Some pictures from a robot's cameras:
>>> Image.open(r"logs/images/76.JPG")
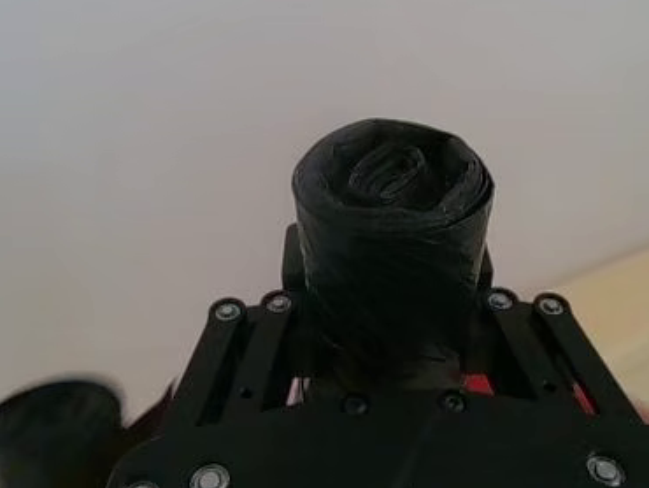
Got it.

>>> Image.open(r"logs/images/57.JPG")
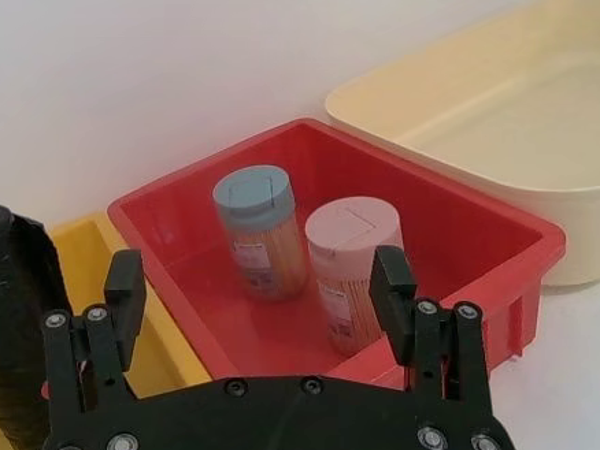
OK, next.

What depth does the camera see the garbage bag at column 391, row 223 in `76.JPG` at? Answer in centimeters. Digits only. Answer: 13.3
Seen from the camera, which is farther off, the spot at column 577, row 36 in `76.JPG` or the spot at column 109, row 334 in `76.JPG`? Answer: spot at column 577, row 36 in `76.JPG`
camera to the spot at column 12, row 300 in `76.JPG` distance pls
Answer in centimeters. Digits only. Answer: 36.0
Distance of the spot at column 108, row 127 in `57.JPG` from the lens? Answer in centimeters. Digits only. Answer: 41.4
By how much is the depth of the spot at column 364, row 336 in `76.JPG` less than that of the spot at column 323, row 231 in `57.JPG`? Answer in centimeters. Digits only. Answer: 13.7
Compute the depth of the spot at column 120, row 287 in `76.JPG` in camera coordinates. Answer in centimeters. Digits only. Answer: 38.4
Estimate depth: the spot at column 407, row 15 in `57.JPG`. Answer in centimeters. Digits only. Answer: 52.8
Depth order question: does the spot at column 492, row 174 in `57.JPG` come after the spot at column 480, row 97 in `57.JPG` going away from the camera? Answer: No
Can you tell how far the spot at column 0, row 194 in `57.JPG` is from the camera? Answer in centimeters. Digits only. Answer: 38.9
